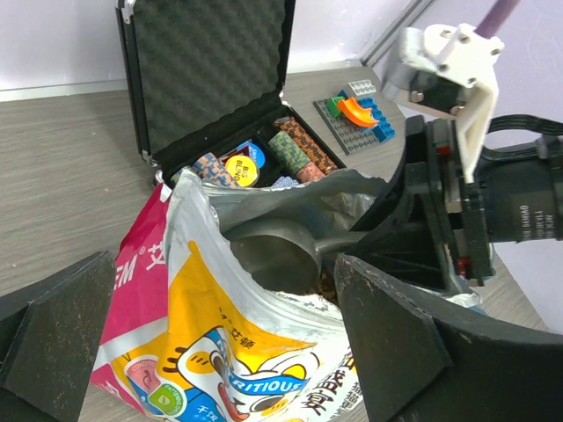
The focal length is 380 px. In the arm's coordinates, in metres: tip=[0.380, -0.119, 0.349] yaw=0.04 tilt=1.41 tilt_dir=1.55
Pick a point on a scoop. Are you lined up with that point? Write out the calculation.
Scoop: at (275, 248)
Going straight down, the gripper lands at: (146, 343)
Error right in the picture ~ 0.086 m
Error up in the picture ~ 0.068 m
Picture right, in the arm's axes = (cos(yaw), sin(yaw)) = (cos(0.04), sin(0.04)) = (0.999, 0.040)
Picture up, in the arm's axes = (-sin(yaw), cos(yaw)) = (-0.040, 0.999)
Move = error right * picture right + error up * picture up = 0.086 * (0.999, 0.040) + 0.068 * (-0.040, 0.999) = (0.083, 0.071) m
Target = tip + move = (0.380, -0.119) + (0.083, 0.071) = (0.463, -0.048) m
Distance to move = sqrt(0.083**2 + 0.071**2) = 0.109 m
Lined up (within 0.02 m)? 0.109 >= 0.02, so no
